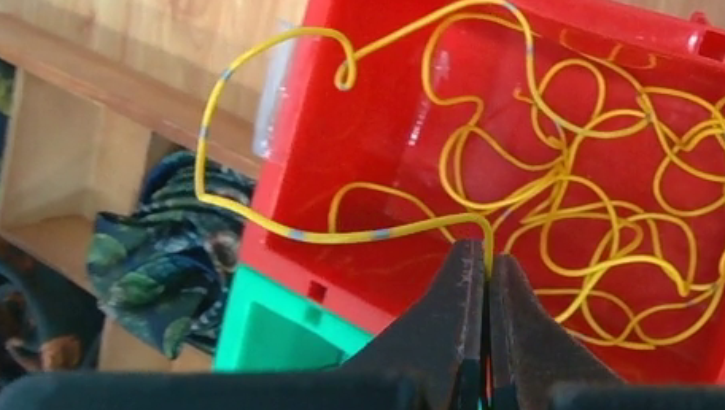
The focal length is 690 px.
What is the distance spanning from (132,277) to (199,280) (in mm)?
25

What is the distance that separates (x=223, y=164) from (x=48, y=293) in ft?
0.366

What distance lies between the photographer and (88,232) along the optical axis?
39.0 cm

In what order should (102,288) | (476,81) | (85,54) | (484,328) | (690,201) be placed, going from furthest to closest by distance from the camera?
(85,54)
(102,288)
(476,81)
(690,201)
(484,328)

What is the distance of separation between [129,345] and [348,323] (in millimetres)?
163

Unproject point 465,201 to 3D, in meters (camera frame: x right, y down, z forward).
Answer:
(0.042, -0.002, 0.277)

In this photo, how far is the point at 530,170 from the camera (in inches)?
10.43

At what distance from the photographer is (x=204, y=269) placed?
0.943 ft

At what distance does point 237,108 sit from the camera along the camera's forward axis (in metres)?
0.346

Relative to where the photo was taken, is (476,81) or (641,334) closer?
(641,334)

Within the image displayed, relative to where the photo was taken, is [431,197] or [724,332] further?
[431,197]

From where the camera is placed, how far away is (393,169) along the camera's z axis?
0.956 feet

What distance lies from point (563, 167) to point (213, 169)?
145 mm

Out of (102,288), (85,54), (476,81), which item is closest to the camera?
(476,81)

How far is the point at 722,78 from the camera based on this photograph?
0.703ft

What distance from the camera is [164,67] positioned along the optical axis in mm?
369

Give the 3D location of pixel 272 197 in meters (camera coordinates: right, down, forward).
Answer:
(-0.029, -0.003, 0.239)

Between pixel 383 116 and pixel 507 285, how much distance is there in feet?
0.532

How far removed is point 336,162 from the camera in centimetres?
25.5

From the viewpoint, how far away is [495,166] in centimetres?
27.3

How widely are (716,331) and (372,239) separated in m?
0.128

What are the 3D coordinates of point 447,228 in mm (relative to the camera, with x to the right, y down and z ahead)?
(36, 9, 285)

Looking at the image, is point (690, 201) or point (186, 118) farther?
point (186, 118)
